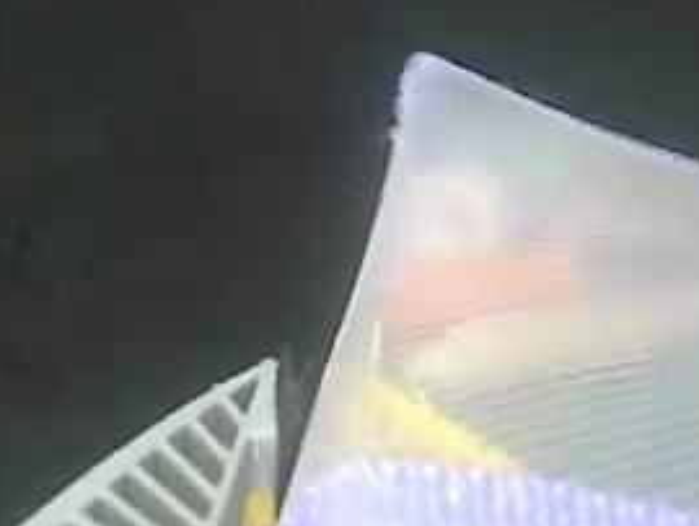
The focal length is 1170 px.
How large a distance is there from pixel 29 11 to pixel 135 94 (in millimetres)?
31

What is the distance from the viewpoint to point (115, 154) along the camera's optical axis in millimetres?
278

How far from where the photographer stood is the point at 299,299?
0.278 m

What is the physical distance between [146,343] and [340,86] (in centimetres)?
7.6

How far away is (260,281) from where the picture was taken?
278mm

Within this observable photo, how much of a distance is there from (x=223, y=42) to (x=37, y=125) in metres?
0.047

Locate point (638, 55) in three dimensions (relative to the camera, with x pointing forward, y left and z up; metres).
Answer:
(0.289, -0.072, 0.052)

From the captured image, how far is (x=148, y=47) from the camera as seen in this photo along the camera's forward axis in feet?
0.922

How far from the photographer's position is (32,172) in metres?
0.276

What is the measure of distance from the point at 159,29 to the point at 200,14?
0.034 feet

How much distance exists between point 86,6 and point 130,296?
2.74 inches

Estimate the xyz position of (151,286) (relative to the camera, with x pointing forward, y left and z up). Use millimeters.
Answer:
(276, 46, -5)

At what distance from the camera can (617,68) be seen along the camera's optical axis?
0.945 ft

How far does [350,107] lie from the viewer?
28.3cm

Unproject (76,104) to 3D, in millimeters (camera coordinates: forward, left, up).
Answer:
(278, 64, 37)

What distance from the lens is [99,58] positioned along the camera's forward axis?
280 millimetres

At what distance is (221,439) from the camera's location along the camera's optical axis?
11.9 centimetres
